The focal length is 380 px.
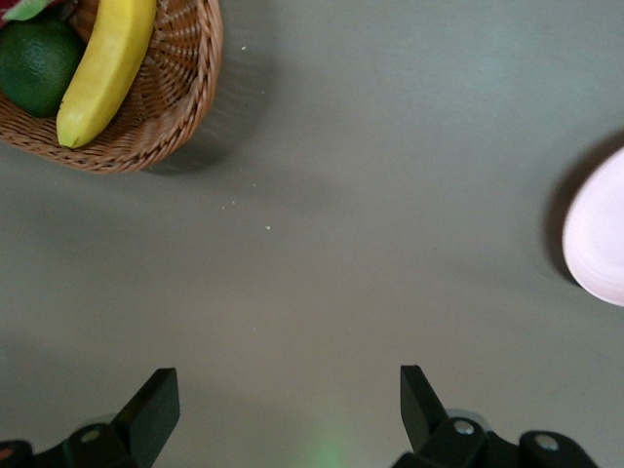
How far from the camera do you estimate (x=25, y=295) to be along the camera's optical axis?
1.636 feet

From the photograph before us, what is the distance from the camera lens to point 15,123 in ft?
1.161

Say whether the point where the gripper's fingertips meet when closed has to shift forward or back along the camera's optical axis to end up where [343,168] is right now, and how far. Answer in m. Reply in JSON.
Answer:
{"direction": "forward", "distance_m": 0.231}

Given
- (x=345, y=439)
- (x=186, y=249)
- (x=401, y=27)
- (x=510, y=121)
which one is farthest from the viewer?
(x=345, y=439)

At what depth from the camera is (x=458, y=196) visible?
39.6cm

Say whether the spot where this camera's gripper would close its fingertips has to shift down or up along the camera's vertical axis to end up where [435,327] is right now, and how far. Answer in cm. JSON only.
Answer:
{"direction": "down", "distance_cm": 5.3}

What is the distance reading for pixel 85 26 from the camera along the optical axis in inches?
13.48

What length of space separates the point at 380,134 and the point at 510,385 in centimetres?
37.3

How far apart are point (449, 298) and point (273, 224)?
0.741 feet

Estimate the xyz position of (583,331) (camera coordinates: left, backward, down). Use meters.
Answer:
(-0.323, -0.449, 0.115)

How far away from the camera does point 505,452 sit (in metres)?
0.099

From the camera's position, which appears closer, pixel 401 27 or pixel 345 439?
pixel 401 27

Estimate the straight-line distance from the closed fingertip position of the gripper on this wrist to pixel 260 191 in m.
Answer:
0.276

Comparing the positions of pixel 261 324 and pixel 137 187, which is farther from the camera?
pixel 261 324

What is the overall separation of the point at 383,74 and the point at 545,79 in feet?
0.485

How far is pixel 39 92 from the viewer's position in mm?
327

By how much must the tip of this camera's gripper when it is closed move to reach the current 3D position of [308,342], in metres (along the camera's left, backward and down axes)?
(-0.003, -0.328, 0.080)

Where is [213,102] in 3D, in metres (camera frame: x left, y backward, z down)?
(0.102, -0.379, -0.134)

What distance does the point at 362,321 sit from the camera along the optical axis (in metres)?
0.470

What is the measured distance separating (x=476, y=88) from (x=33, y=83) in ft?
1.295

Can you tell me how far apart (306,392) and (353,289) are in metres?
0.182

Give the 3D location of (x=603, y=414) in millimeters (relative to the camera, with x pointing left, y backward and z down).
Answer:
(-384, -498, 239)

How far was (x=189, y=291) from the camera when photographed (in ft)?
1.557

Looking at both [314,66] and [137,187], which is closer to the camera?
[314,66]

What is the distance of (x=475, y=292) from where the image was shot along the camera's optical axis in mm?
440

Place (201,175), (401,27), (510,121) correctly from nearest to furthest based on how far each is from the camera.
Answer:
(401,27)
(510,121)
(201,175)

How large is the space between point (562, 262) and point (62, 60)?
531 mm
